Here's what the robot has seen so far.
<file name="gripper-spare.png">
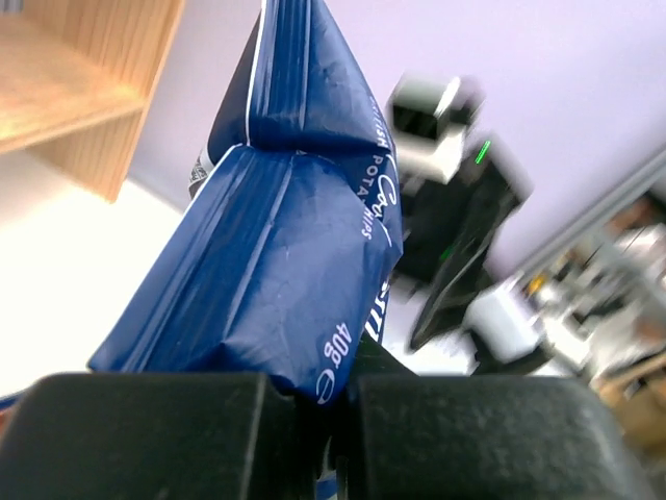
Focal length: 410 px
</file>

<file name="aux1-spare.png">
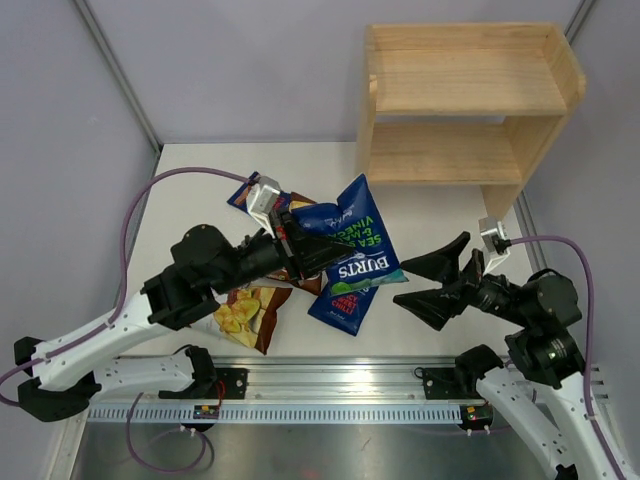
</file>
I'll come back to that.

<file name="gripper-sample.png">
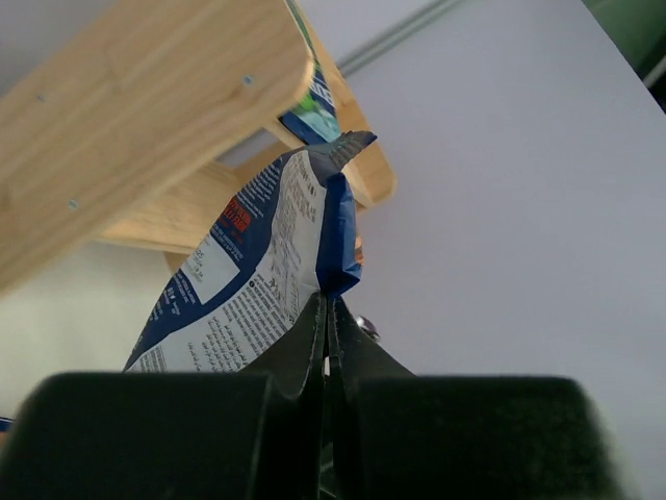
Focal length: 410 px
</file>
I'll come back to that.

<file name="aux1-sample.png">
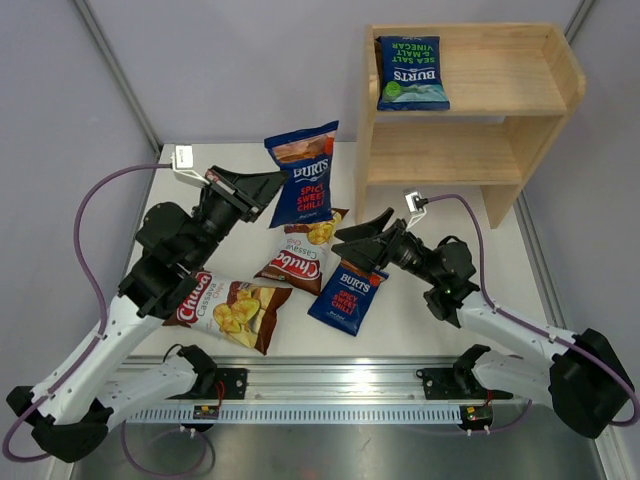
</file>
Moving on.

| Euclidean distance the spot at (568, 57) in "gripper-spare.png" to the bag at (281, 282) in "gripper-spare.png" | 69.2 cm |
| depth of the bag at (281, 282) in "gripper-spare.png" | 7.6 cm |
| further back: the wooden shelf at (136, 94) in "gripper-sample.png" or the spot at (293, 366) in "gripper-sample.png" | the wooden shelf at (136, 94) in "gripper-sample.png" |
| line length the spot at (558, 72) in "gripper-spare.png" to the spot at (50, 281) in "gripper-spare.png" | 79.1 cm |
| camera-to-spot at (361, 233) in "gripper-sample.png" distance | 86.9 cm |
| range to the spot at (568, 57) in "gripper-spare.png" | 59.2 cm |
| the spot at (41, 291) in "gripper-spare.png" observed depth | 53.1 cm |
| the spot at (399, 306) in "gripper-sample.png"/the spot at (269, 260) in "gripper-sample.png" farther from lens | the spot at (399, 306) in "gripper-sample.png" |
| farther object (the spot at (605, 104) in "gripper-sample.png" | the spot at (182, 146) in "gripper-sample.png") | the spot at (605, 104) in "gripper-sample.png" |
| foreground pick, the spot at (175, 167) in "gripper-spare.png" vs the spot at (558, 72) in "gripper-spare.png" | the spot at (558, 72) in "gripper-spare.png" |
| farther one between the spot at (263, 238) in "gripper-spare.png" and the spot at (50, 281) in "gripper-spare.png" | the spot at (50, 281) in "gripper-spare.png" |
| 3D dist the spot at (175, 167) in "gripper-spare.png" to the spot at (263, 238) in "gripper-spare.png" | 82.1 cm |
